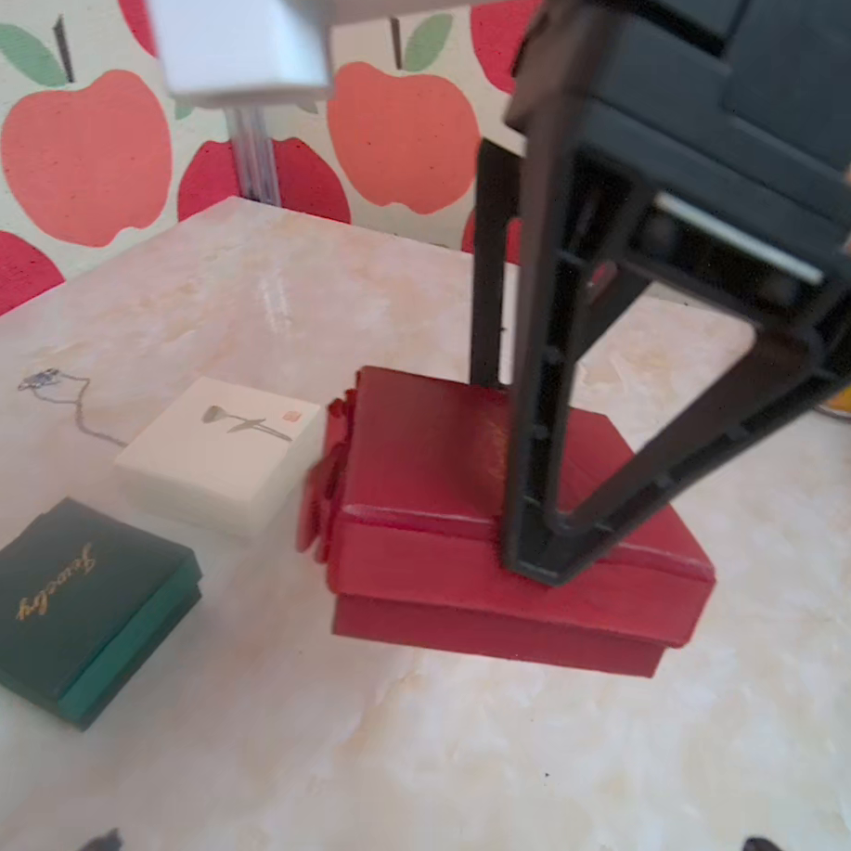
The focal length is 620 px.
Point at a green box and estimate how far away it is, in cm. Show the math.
Position in the image: (55, 601)
Endpoints: (4, 547), (142, 665)
Apparent size = sqrt((142 - 4)^2 + (665 - 547)^2) = 182 px
Physical size ≈ 8.9 cm
Depth = focal length * physical size / apparent size = 620 * 8.9 / 182 = 30.3 cm
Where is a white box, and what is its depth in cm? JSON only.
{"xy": [219, 448], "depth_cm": 35.8}
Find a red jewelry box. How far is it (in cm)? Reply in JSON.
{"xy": [420, 487], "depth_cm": 13.5}
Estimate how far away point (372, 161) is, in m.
0.702
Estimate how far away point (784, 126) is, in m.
0.080
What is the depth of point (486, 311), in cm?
18.7
